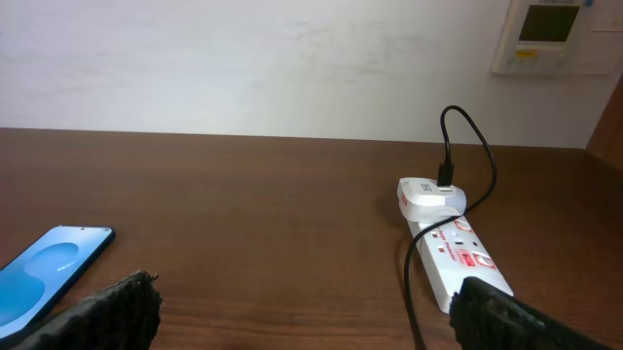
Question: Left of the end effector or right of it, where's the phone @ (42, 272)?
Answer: left

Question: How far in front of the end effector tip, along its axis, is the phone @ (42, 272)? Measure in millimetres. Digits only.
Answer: 162

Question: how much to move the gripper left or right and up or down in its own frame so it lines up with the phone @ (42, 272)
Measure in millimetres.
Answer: left: 258 / down: 141

